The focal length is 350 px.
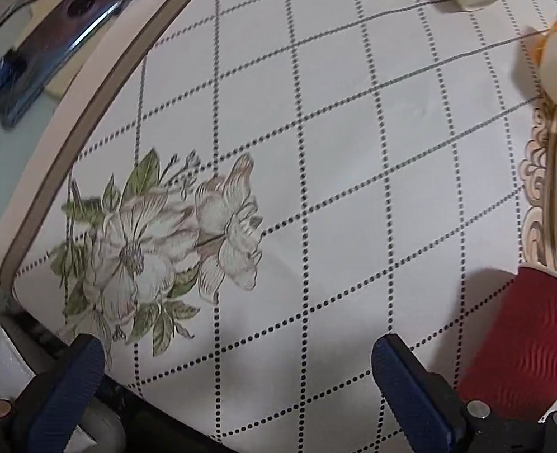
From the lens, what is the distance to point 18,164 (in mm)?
222

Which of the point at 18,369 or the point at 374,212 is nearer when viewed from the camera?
the point at 374,212

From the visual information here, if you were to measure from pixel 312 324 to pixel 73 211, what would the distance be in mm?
185

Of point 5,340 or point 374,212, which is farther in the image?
point 5,340

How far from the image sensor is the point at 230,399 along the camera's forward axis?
0.204 meters

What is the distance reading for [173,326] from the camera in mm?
209

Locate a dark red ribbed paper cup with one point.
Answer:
(530, 345)

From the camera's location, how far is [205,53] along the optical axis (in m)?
0.226

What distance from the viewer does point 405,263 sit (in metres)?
0.213

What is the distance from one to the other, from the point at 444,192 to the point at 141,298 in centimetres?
21.8

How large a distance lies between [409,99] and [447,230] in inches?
3.73

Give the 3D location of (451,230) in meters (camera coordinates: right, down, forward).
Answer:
(0.120, 0.002, 0.215)

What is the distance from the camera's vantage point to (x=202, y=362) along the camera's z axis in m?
0.207

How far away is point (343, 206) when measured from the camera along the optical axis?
216 mm

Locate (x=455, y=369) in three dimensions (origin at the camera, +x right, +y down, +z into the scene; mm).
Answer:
(129, 99, 207)

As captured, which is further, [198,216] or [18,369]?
[18,369]

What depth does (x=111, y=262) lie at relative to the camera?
213 mm

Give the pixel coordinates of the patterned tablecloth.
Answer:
(290, 110)

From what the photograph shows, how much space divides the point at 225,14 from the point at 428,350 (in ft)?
0.944
